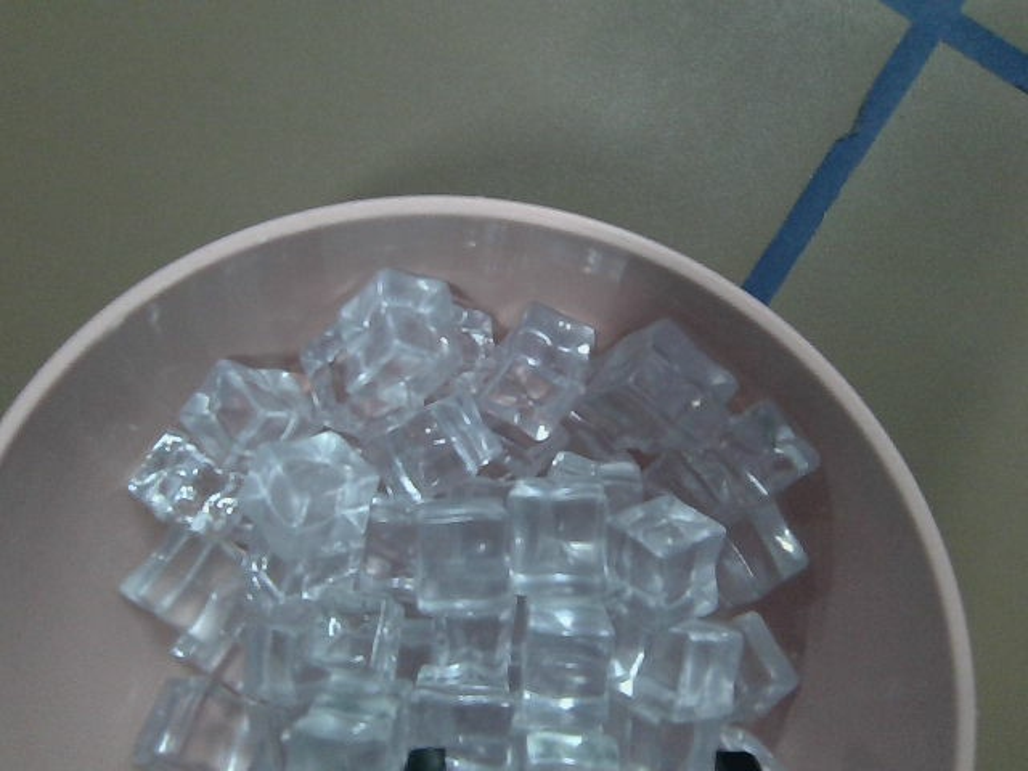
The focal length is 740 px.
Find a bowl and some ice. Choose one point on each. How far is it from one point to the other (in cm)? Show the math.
Bowl: at (872, 627), depth ~ 16.1 cm
Ice: at (558, 518), depth ~ 17.3 cm
Offset across the image ~ 7.1 cm
Depth offset = 17.3 - 16.1 = 1.2 cm
Distance = sqrt(offset across the image**2 + depth offset**2) = sqrt(7.1**2 + 1.2**2) = 7.2 cm
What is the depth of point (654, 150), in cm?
23.0
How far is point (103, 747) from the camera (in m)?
0.184
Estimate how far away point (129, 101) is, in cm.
23.4
